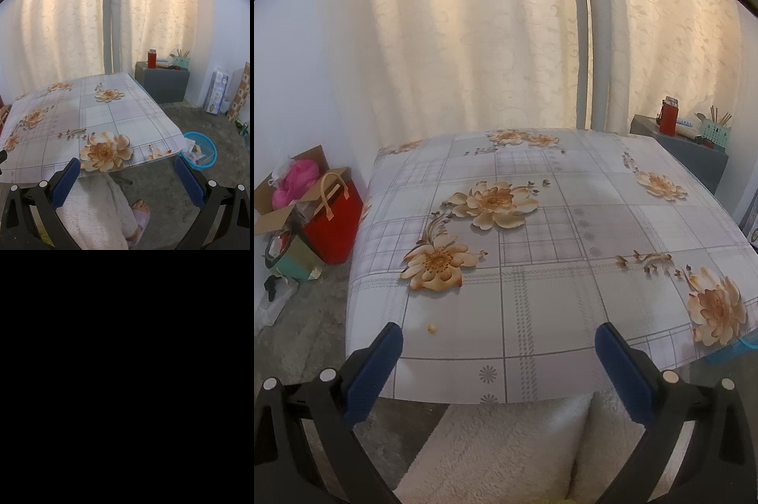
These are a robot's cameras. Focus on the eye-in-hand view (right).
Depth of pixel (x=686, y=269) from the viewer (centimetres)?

Roughly 23.3 centimetres.

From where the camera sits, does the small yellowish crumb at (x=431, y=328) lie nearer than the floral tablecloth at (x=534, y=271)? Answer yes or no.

yes

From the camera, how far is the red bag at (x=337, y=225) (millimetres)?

Approximately 892 millimetres.

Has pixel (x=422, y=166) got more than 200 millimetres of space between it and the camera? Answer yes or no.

yes

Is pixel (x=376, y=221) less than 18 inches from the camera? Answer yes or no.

yes

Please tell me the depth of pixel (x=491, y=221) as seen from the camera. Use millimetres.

Pixel (x=491, y=221) sits about 300 millimetres away.

